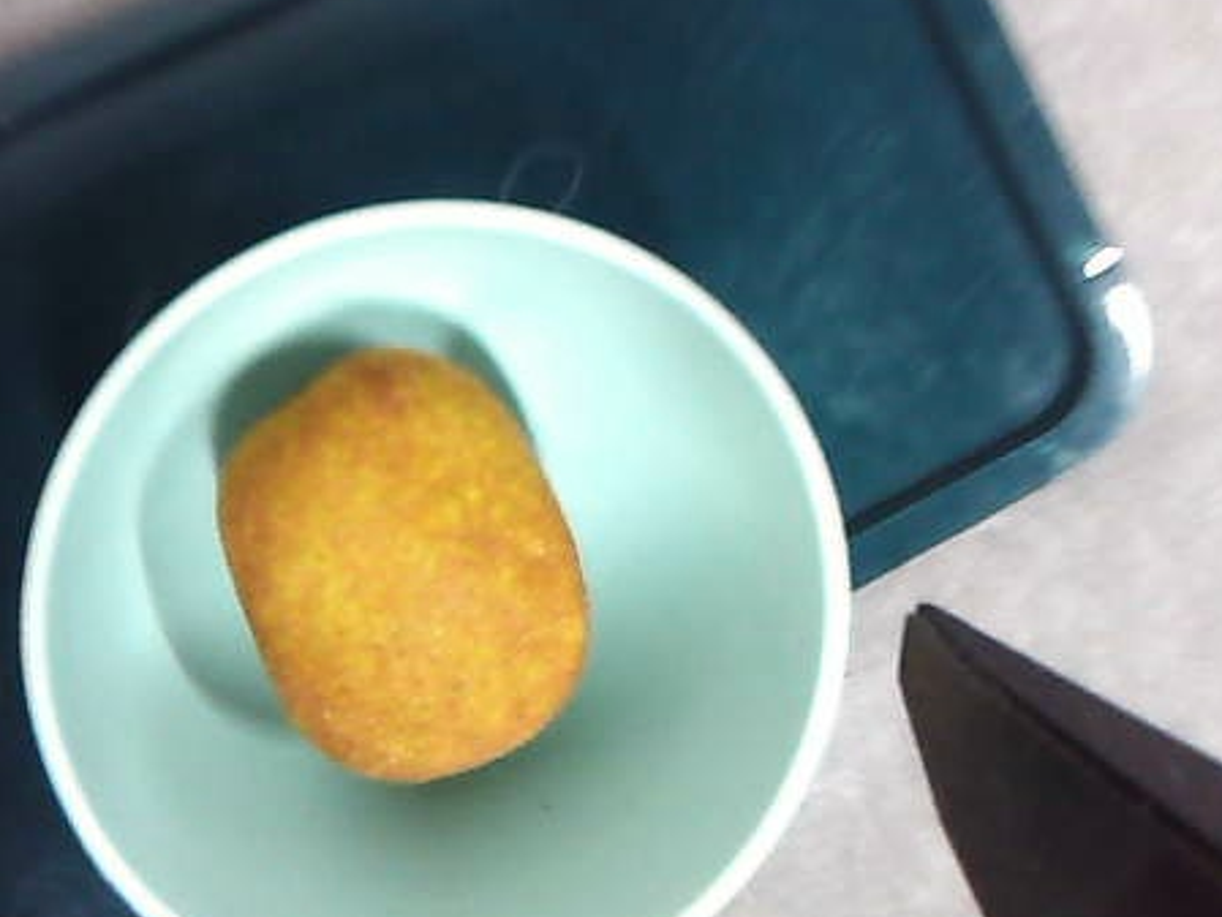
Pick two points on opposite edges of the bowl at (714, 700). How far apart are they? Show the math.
Real span ≈ 12.7 cm
Edges: (23, 601), (847, 601)
Span in pixels = 847 - 23 = 824 px
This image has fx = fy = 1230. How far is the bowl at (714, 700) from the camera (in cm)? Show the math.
Distance = focal length × real span / span in pixels = 1230 × 12.7 / 824 = 19.0 cm
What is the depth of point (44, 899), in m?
0.228
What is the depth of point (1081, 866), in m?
0.092
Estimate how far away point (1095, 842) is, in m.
0.090
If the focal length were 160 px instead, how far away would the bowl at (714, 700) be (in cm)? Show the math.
Distance = focal length × real span / span in pixels = 160 × 12.7 / 824 = 2.5 cm
